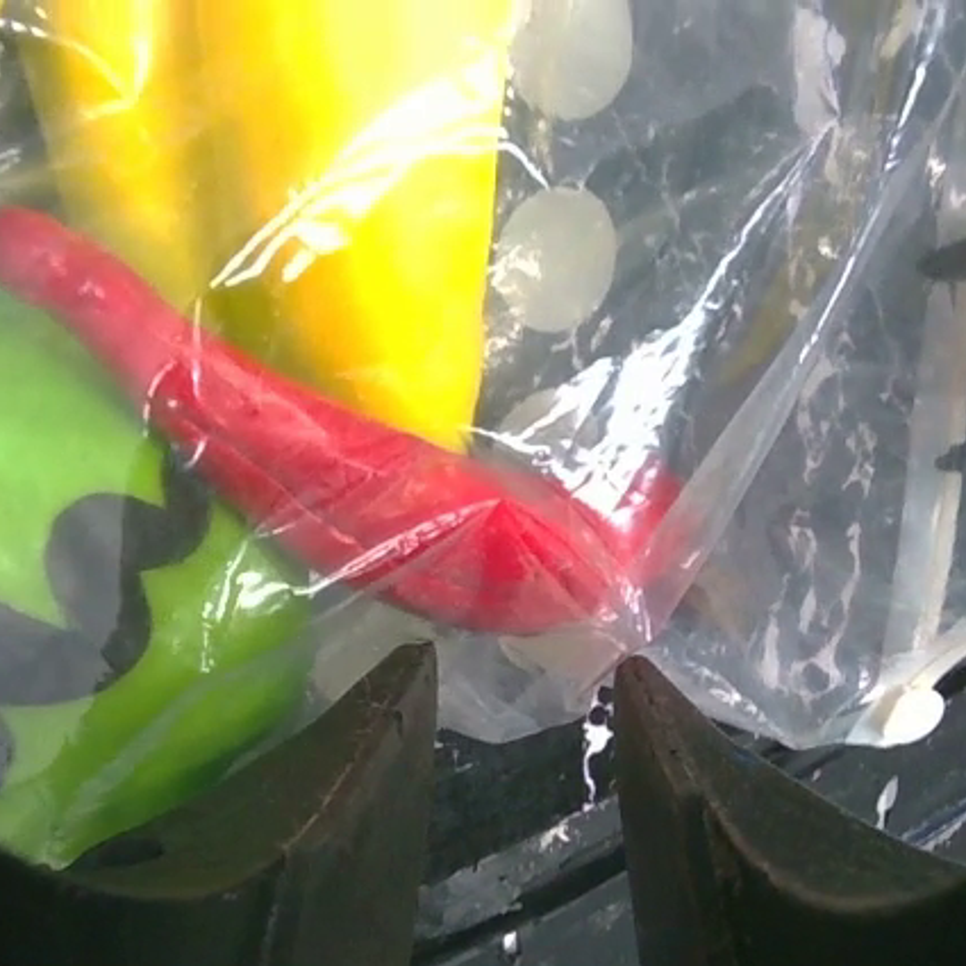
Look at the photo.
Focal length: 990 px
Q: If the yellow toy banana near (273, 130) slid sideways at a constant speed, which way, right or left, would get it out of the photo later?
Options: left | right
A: right
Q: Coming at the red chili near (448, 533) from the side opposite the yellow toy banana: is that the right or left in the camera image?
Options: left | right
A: right
